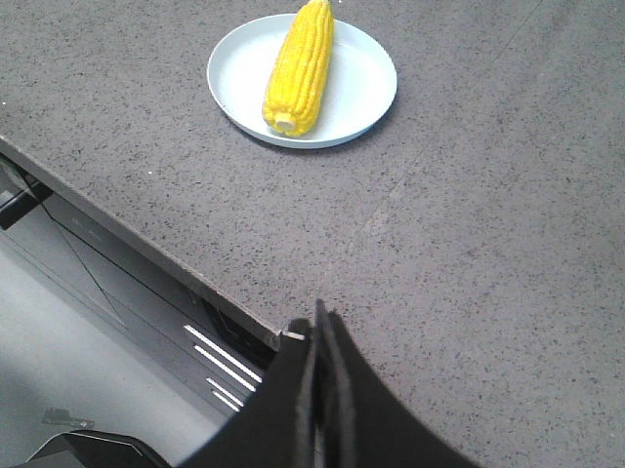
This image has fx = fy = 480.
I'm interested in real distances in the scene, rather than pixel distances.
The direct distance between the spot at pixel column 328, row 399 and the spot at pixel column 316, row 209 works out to 32 cm.
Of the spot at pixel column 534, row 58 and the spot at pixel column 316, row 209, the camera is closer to the spot at pixel column 316, row 209.
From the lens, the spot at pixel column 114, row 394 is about 110 cm away.
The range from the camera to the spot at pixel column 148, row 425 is 107 cm.
